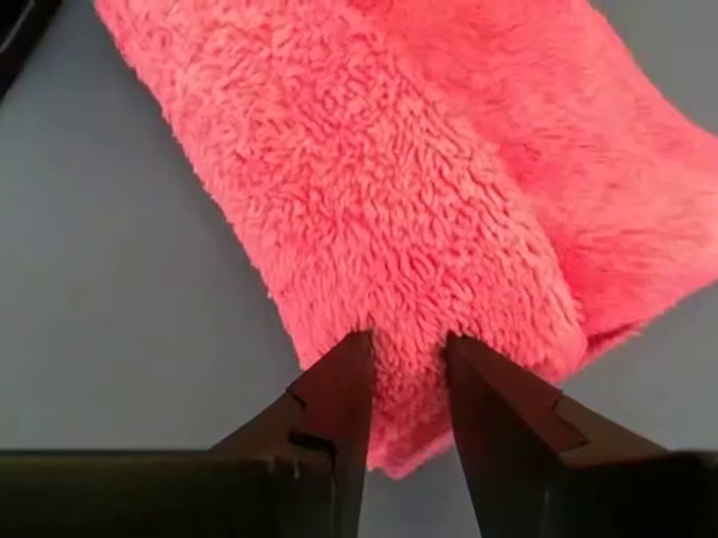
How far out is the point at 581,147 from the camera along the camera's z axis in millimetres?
124

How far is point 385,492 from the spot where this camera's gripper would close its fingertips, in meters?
0.033

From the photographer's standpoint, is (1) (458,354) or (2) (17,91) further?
(2) (17,91)

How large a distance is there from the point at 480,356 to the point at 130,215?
0.095m

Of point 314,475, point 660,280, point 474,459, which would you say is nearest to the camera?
point 314,475

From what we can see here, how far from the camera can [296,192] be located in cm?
11.2

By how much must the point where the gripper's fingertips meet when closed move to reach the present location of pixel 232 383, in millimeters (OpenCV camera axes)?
(-40, 8, 6)

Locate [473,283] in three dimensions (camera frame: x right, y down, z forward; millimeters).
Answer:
(24, 3, 101)

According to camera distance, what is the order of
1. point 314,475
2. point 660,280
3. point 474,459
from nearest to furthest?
point 314,475
point 474,459
point 660,280

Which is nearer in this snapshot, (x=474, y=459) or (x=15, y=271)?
(x=474, y=459)

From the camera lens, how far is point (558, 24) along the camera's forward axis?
0.134m

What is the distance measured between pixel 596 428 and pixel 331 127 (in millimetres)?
82

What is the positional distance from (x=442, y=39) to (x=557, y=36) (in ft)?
0.103

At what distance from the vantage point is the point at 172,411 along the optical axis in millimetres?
114

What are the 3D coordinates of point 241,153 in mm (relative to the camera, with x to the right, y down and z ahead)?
(-28, -28, 116)

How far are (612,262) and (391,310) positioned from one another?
2.16 inches

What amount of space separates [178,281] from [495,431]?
0.084 meters

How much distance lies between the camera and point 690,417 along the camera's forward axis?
0.116 metres

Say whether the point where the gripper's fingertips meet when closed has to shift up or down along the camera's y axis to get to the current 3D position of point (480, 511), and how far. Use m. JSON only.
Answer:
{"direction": "down", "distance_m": 0.023}

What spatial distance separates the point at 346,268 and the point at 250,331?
0.102ft

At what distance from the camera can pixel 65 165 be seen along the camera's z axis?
12.9cm

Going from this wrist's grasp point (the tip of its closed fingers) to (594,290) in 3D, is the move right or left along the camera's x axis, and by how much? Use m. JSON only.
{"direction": "right", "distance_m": 0.045}

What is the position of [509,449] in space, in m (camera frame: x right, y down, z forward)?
(0.022, 0.026, 0.070)

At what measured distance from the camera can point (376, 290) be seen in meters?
0.104

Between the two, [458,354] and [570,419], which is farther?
[458,354]

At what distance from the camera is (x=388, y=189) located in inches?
4.23

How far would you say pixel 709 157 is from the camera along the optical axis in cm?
12.0
